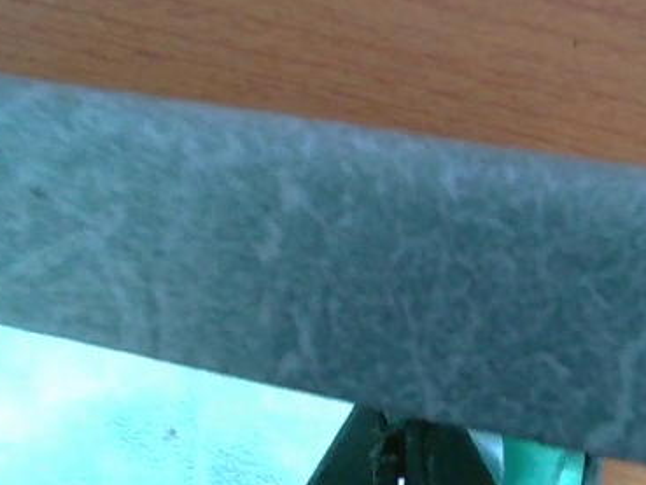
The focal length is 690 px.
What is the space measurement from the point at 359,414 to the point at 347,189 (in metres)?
0.03

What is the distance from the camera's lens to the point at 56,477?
147mm

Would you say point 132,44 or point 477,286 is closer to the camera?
point 477,286

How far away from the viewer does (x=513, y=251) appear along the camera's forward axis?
0.08 m

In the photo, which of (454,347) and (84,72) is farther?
(84,72)

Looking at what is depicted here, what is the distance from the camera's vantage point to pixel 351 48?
123 mm

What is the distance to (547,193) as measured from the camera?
8.3 centimetres

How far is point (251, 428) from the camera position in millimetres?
132

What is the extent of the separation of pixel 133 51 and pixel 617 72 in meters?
0.09

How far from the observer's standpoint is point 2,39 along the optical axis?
0.14 metres

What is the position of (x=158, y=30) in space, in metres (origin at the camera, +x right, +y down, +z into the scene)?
(-0.032, -0.041, 0.133)

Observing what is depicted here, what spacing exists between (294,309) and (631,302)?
0.136 ft

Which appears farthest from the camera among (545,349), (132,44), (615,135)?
(132,44)

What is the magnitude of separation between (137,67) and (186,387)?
0.06m

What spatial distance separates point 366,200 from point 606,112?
2.02 inches

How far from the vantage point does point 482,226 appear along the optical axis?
84 millimetres

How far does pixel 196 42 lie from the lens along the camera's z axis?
0.430ft

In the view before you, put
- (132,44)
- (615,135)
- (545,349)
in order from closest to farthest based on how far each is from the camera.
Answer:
(545,349), (615,135), (132,44)

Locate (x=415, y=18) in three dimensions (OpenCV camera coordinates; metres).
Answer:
(0.016, -0.040, 0.119)

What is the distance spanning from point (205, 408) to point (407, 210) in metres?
0.07

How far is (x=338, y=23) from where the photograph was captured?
123 millimetres

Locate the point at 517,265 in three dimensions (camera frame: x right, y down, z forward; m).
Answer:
(0.024, 0.003, 0.083)
